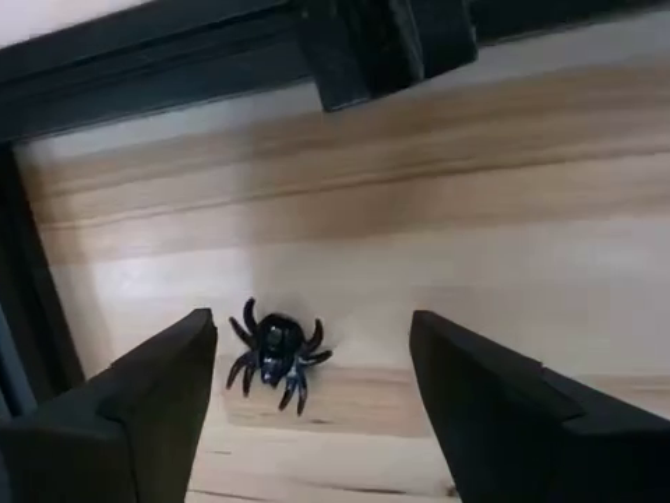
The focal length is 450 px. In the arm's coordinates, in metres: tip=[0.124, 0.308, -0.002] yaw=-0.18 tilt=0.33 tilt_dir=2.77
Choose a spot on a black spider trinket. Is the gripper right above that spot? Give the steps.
Black spider trinket: at (275, 355)
Spot straight below the gripper: (324, 325)
Offset right in the image ≈ -0.012 m
Offset up in the image ≈ -0.009 m
Image right, in the arm's axes = (cos(yaw), sin(yaw)) = (cos(-0.18), sin(-0.18)) = (0.984, -0.179)
Image up, in the arm's axes = (-sin(yaw), cos(yaw)) = (0.179, 0.984)
Move = offset right * image right + offset up * image up = -0.012 * (0.984, -0.179) + (-0.009) * (0.179, 0.984) = (-0.013, -0.007) m
Goal = tip + move = (0.124, 0.308) + (-0.013, -0.007) = (0.111, 0.301) m
Length of the move = sqrt((-0.013)^2 + (-0.007)^2) = 0.015 m
Lined up (within 0.02 m)? 0.015 < 0.02, so yes
